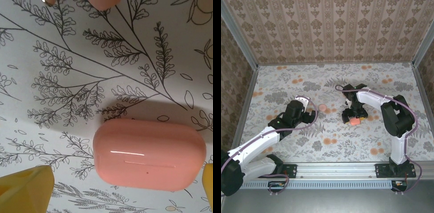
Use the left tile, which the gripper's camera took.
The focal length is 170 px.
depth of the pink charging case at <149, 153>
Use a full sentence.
The pink charging case at <149, 153> lies at roughly 8.3 centimeters from the camera.

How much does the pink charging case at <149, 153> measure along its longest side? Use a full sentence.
Tip to tip, the pink charging case at <149, 153> measures about 5.7 centimeters.

